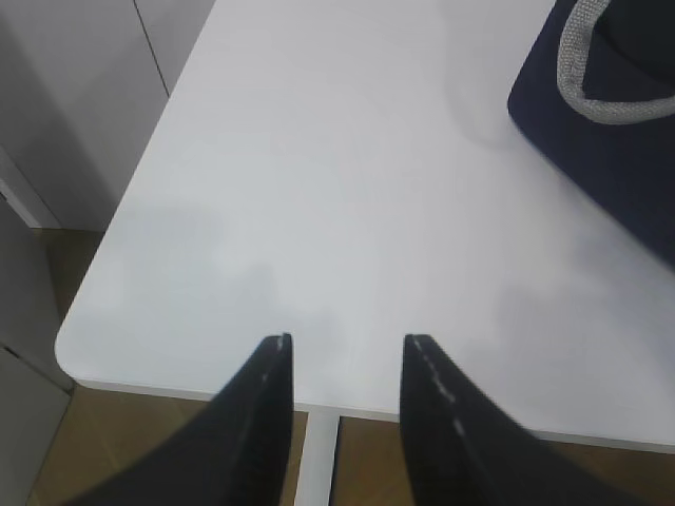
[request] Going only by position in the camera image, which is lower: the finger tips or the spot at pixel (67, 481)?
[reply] the spot at pixel (67, 481)
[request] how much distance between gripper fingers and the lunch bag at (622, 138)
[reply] approx 29.1 centimetres
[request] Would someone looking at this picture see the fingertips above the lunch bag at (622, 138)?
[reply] no
